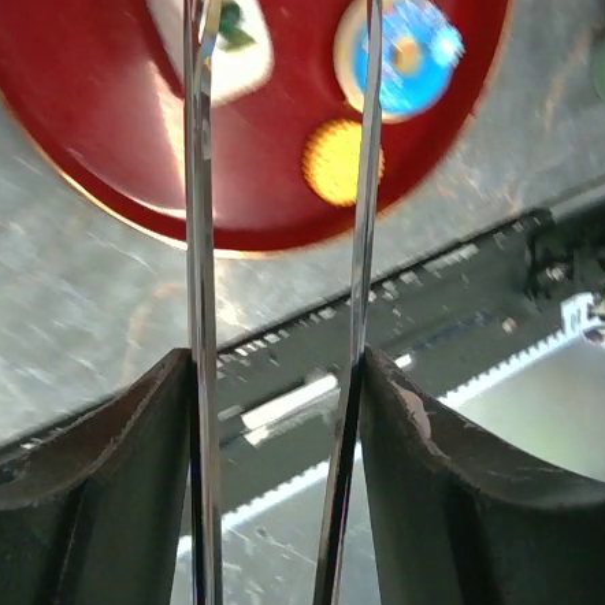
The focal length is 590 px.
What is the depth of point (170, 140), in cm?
30.8
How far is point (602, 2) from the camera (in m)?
0.41
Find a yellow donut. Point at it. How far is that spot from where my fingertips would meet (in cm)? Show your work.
Where the fingertips would meet: pixel (273, 359), depth ≈ 14.9 cm
Yellow donut: pixel (334, 143), depth ≈ 34.0 cm
Ahead = object depth - fingertip depth = 34.0 - 14.9 = 19.1 cm
Right of the fingertips ≈ 3.2 cm
Down from the fingertips ≈ -10.0 cm
Straight-line distance = √(ahead² + right² + down²) = √(19.1² + 3.2² + (-10.0)²) = 21.8 cm
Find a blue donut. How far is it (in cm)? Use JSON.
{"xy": [415, 22], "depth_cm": 31.5}
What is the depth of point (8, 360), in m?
0.31
